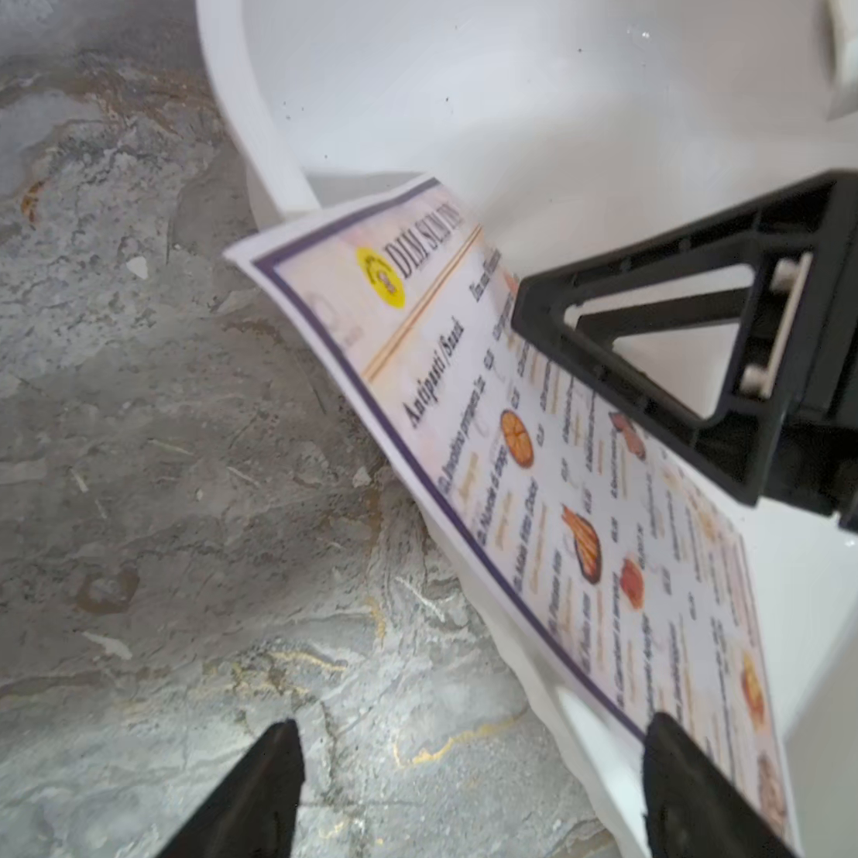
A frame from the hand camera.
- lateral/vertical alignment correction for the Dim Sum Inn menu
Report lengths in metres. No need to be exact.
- right: 0.04 meters; up: 0.00 meters
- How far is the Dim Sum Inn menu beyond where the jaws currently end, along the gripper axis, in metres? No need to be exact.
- 0.05 meters
